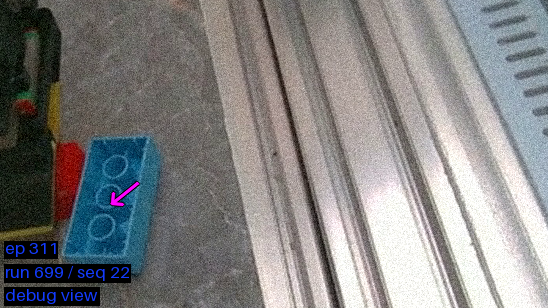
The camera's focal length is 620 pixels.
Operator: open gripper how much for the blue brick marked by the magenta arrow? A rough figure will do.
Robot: 4 centimeters
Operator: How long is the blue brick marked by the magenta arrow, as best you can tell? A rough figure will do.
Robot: 7 centimeters
